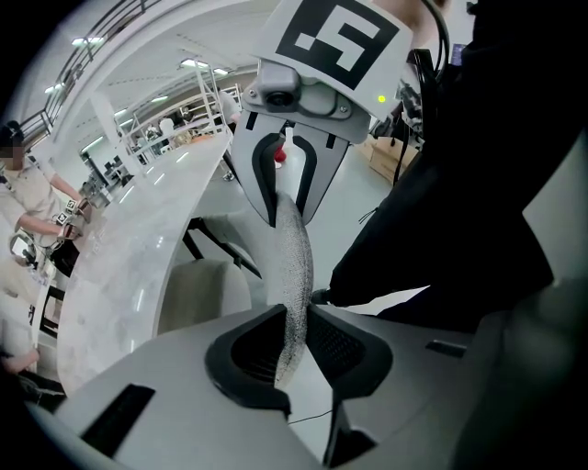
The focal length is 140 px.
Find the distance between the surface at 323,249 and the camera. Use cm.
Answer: Estimated at 105.9 cm.
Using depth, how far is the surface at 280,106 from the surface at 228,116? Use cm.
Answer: Around 318.1 cm.
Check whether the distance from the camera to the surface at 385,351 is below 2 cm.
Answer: No
